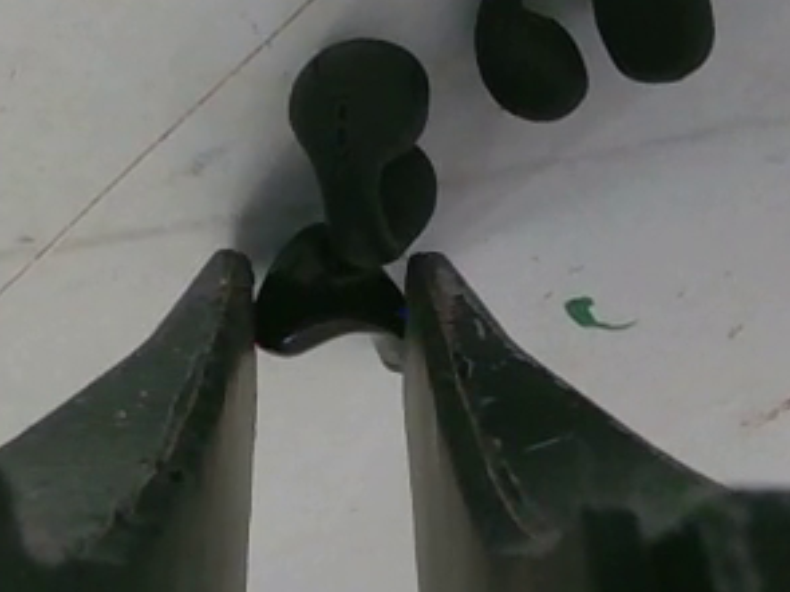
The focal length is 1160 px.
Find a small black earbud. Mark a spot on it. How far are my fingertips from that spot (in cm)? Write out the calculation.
Where the fingertips would meet: at (327, 272), depth ~ 14.9 cm
Small black earbud: at (360, 89), depth ~ 13.2 cm
Forward = object depth - fingertip depth = 13.2 - 14.9 = -1.7 cm
Right of the fingertips ~ 0.4 cm
Down from the fingertips ~ -2.3 cm
Straight-line distance = sqrt(forward**2 + right**2 + down**2) = sqrt((-1.7)**2 + 0.4**2 + (-2.3)**2) = 2.9 cm
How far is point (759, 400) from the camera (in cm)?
18.6
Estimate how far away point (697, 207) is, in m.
0.160
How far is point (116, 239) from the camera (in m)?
0.147
